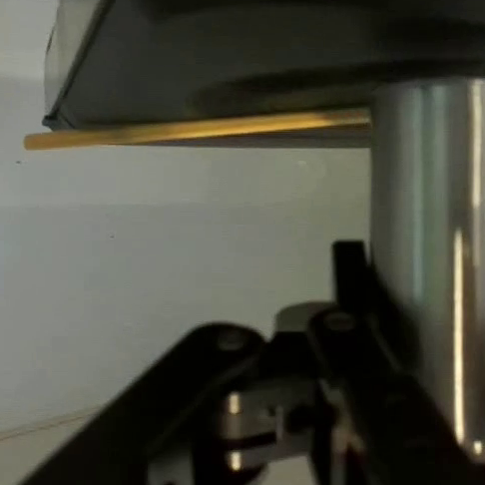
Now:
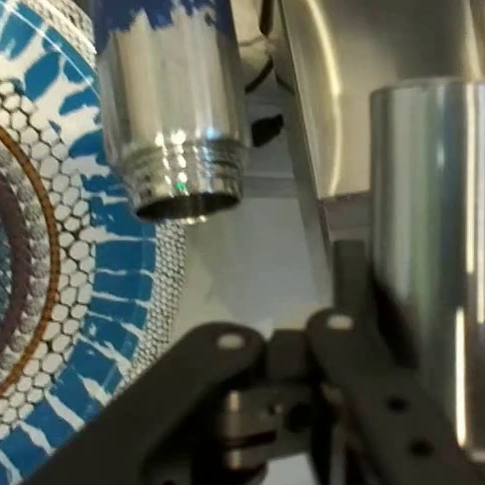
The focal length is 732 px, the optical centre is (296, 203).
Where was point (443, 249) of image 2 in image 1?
moved
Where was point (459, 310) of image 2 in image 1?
moved
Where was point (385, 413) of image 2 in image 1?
on the gripper
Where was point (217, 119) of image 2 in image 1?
out of view
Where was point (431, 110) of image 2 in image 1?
moved
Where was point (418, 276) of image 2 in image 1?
moved
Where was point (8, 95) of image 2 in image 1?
out of view
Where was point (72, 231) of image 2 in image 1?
out of view
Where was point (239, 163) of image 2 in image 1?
out of view
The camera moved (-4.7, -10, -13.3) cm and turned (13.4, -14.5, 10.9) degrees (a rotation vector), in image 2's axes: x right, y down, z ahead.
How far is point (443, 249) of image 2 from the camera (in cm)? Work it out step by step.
Same point in image 1: it moved, so can't triangulate
Depth by eye ≈ 13.5 cm
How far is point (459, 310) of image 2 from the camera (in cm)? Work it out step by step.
Same point in image 1: it moved, so can't triangulate
Depth by eye ≈ 13.4 cm
